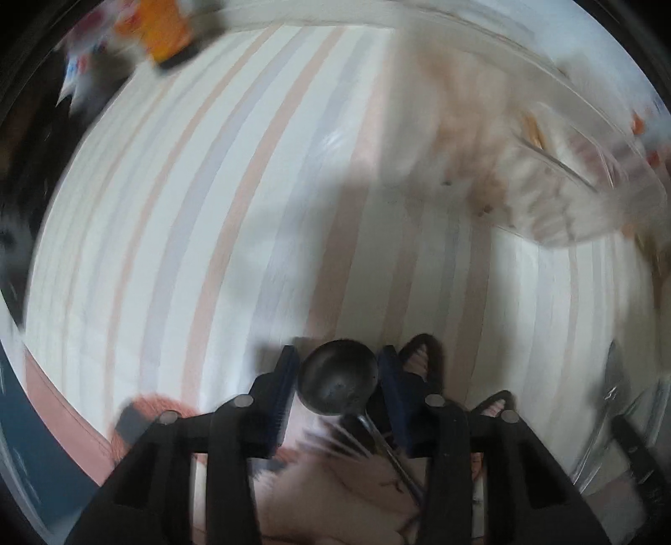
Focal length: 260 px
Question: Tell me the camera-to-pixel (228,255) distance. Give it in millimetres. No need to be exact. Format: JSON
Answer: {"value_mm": 157}

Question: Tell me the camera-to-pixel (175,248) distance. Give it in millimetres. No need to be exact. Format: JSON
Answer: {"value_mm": 158}

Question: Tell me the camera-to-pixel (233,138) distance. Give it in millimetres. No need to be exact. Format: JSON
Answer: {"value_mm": 173}

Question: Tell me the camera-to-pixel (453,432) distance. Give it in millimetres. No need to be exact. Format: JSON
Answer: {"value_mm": 63}

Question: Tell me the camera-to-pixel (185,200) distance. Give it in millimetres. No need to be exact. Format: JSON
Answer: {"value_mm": 164}

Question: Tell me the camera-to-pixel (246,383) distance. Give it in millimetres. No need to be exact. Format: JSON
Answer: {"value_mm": 144}

